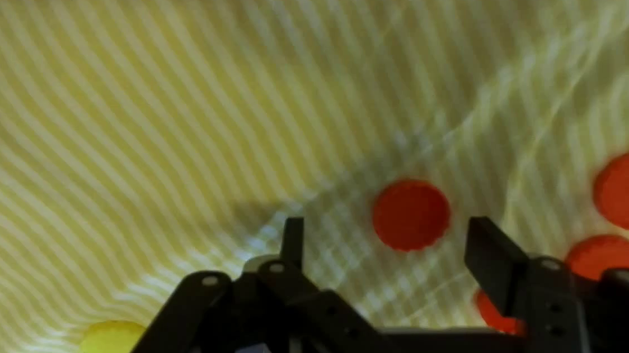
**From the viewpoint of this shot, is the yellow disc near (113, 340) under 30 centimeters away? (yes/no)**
yes

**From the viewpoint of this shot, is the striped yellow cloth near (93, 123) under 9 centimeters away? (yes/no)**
no

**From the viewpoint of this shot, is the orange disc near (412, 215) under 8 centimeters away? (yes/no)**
no

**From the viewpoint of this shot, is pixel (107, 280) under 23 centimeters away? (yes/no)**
yes

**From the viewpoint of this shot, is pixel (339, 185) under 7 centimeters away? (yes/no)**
no

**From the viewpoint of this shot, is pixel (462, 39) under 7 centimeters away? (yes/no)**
no

